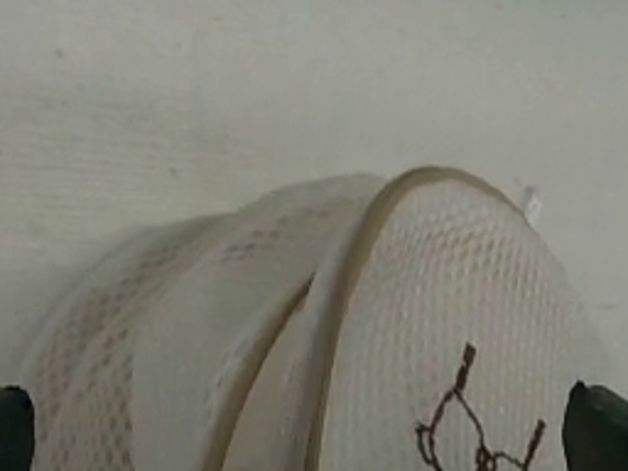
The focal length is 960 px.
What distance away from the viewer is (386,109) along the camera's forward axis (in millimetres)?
407

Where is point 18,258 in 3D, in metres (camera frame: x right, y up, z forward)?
(-0.098, -0.008, 0.322)

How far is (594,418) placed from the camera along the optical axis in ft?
0.433

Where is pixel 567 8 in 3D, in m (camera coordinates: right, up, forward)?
(0.127, 0.114, 0.473)

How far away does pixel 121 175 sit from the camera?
1.125 ft

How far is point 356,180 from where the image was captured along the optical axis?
15.49 inches

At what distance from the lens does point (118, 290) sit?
1.056 feet

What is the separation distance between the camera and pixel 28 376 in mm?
319

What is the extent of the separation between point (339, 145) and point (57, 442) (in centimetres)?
16.7

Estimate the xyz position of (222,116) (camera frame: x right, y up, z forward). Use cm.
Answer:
(-3.4, 4.5, 36.6)

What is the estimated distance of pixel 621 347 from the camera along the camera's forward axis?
473 mm

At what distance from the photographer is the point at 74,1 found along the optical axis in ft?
1.115

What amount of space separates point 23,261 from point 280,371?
0.498 ft

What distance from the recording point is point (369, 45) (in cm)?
40.5
